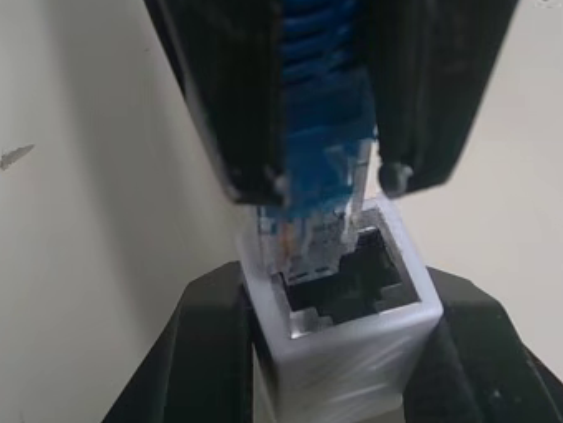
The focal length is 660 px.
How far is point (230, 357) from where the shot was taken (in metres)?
0.069

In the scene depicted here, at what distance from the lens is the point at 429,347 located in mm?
76

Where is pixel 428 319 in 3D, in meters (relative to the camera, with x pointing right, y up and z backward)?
(0.017, -0.012, -0.074)

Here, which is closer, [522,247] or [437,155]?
[437,155]

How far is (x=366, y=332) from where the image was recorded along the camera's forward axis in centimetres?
7.3

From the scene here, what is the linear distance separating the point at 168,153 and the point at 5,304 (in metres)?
0.039

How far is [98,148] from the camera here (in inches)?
4.76

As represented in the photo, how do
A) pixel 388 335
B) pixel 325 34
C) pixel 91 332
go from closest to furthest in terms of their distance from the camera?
pixel 325 34, pixel 388 335, pixel 91 332

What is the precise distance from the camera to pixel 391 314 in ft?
0.242

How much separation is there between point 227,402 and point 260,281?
0.018 m

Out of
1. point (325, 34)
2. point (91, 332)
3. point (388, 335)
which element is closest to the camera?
point (325, 34)

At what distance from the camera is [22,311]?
0.352 feet

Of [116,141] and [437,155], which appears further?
[116,141]

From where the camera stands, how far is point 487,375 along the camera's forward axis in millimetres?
66

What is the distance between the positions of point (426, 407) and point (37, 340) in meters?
0.063

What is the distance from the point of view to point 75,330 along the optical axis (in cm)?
10.6

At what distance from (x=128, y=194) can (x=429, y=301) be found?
6.3 centimetres

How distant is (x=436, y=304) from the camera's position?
74 mm

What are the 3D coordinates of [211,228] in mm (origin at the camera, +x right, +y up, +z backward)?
(-12, -3, -114)

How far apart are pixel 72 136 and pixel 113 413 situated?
70mm

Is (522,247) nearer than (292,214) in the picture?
No

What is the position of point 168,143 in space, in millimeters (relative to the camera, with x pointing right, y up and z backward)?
(-21, 13, -121)

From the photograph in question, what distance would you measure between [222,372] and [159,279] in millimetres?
45
